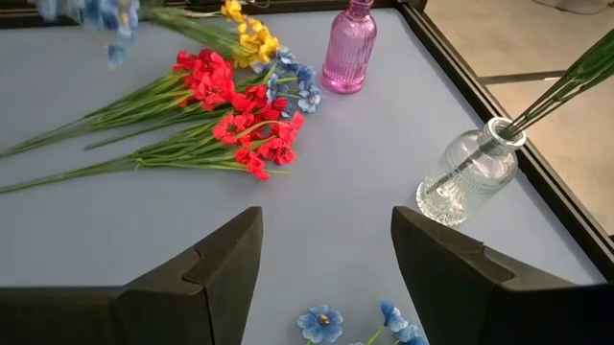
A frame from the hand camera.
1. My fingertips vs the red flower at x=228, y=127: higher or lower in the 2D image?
lower
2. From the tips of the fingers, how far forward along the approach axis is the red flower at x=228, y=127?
24.9 cm
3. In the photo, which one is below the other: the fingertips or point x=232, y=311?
point x=232, y=311
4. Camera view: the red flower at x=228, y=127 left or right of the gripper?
left
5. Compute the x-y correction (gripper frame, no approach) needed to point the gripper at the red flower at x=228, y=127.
left: 9.9 cm and down: 2.2 cm
